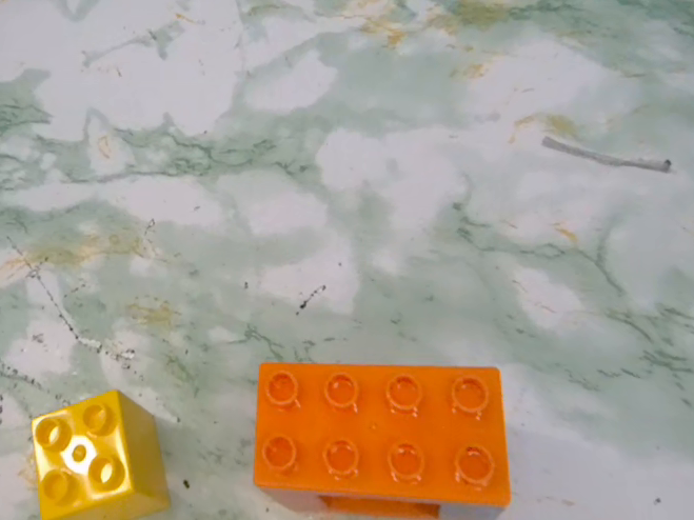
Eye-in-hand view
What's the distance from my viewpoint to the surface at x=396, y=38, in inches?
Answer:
about 12in
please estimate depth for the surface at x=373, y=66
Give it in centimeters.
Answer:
about 31cm
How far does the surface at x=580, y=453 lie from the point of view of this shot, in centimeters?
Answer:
about 25cm
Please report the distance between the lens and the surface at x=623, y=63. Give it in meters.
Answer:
about 0.30m
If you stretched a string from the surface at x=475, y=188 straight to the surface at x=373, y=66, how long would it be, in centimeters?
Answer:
about 7cm
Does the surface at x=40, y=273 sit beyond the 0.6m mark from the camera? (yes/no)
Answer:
no
